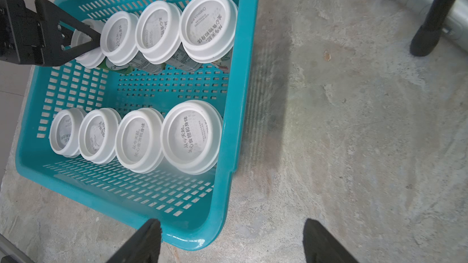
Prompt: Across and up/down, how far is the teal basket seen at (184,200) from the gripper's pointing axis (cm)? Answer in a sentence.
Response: The alignment correction needed for the teal basket seen at (184,200) in gripper coordinates is 5 cm to the left and 7 cm down.

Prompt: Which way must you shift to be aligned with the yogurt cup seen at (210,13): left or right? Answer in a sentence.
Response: With respect to the fingers, the yogurt cup seen at (210,13) is located on the left.

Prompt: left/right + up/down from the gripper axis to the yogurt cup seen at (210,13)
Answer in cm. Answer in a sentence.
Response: To center the yogurt cup seen at (210,13) on the tool axis, the gripper moves 3 cm to the left and 9 cm up.

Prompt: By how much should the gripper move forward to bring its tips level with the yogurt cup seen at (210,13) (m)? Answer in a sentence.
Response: To be level with the yogurt cup seen at (210,13), the gripper must still advance 0.18 m.

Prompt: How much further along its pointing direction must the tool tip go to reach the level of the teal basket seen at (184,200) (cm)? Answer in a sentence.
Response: In the gripper's forward direction, the gap from the tips to the teal basket seen at (184,200) measures 8 cm.

